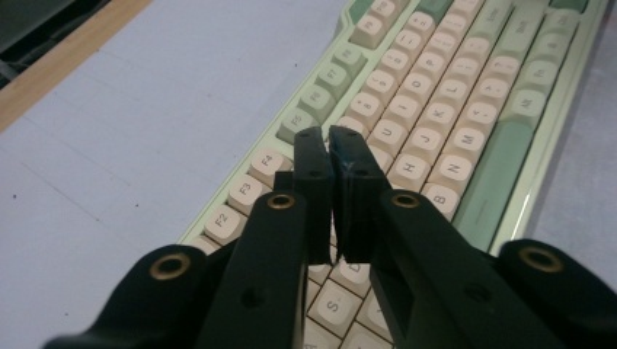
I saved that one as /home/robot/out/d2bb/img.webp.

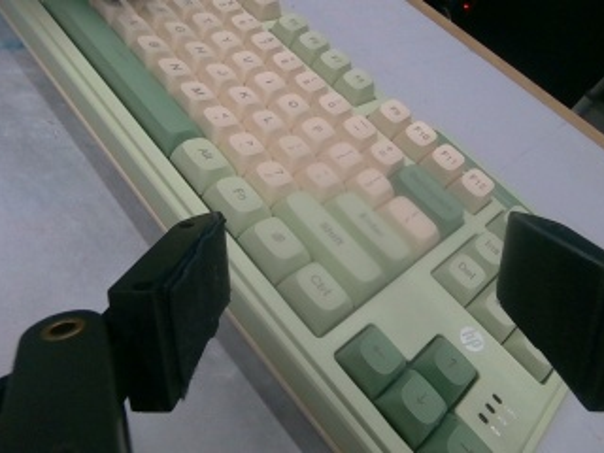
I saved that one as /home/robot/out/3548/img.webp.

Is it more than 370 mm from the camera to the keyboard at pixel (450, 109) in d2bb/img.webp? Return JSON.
{"result": false}
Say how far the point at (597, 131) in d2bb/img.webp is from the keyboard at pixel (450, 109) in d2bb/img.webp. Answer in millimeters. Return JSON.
{"result_mm": 92}
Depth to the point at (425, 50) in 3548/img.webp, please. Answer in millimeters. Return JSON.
{"result_mm": 375}
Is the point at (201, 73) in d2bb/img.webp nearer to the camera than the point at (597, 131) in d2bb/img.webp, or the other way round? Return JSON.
{"result": "point at (597, 131) in d2bb/img.webp"}
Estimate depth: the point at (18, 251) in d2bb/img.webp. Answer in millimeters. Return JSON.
{"result_mm": 209}
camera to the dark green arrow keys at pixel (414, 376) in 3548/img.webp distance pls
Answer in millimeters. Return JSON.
{"result_mm": 129}
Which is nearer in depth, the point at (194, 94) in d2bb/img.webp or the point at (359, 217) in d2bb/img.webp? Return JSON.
{"result": "point at (359, 217) in d2bb/img.webp"}
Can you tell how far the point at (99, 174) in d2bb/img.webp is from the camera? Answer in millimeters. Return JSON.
{"result_mm": 229}
